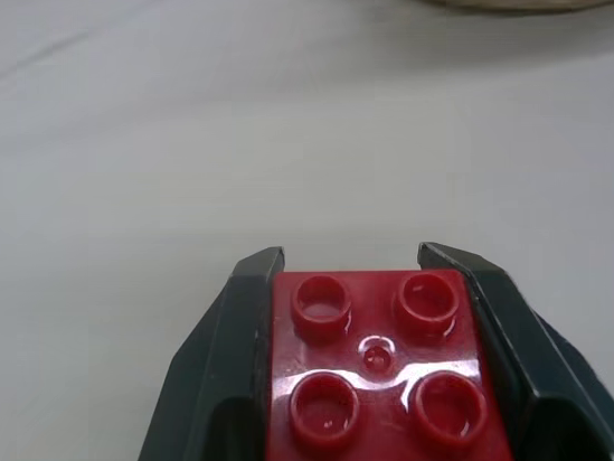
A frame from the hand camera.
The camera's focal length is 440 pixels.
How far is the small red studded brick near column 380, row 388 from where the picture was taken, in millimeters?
64 mm
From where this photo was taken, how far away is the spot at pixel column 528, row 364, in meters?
0.060 m
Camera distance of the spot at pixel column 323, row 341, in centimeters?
6.8 cm
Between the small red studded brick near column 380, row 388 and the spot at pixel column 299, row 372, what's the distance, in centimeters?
1.2 cm
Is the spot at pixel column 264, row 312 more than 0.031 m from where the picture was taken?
yep
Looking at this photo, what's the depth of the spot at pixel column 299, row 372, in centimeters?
6.6 cm
